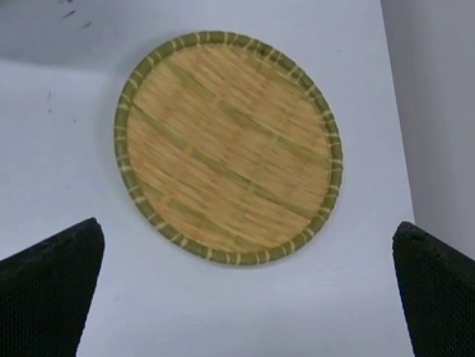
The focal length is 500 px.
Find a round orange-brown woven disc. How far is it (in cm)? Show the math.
Position in the image: (227, 148)
Opposite edges: (228, 33), (228, 263)
Apparent size = 263 - 33 = 230 px
Real size ~ 17.3 cm
Depth = focal length * real size / apparent size = 500 * 17.3 / 230 = 37.6 cm
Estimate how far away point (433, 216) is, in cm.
44.8
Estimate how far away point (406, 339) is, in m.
0.404
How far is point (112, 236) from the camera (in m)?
0.328
